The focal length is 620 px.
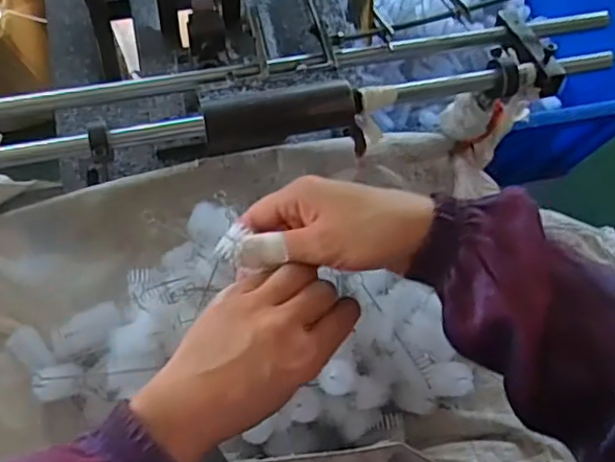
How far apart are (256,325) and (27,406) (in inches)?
10.53

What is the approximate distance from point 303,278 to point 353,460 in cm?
16.3

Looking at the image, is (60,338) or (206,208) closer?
(60,338)

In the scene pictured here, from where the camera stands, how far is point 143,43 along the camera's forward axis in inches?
24.68

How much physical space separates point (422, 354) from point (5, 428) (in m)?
0.332

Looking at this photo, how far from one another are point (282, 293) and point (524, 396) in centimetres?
15.1

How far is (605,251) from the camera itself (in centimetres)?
61.1

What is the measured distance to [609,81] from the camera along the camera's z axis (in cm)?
83.2

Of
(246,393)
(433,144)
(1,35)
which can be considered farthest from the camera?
(1,35)

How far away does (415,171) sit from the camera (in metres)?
0.600

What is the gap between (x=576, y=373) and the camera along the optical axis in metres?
0.355

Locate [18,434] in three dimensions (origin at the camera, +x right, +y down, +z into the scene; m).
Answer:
(-0.229, 0.160, 0.483)

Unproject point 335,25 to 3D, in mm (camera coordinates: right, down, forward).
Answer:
(29, -221, 665)

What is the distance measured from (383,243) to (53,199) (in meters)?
0.330

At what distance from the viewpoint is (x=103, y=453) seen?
319mm

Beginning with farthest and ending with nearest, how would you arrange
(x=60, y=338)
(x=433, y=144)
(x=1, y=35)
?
(x=1, y=35), (x=433, y=144), (x=60, y=338)

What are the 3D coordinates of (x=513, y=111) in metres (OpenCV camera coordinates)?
(0.184, -0.110, 0.582)

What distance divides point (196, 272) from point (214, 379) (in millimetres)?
161

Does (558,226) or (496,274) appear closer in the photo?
(496,274)

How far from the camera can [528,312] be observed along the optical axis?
341 mm

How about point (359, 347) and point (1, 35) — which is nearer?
point (359, 347)

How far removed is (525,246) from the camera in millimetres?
344

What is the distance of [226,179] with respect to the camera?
1.922ft
